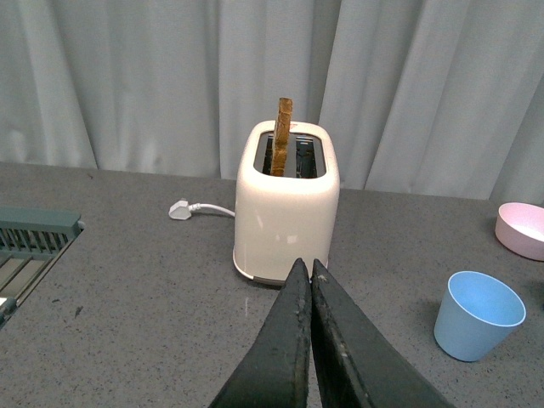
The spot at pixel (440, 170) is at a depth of 67.9 centimeters.
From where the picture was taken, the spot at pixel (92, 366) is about 36.3 centimeters away.
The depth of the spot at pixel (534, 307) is 46.8 centimeters.
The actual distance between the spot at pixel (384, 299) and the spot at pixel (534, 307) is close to 21.0 centimeters.
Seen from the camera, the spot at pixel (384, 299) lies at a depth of 46.7 centimeters.
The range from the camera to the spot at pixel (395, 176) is 68.5 centimeters.
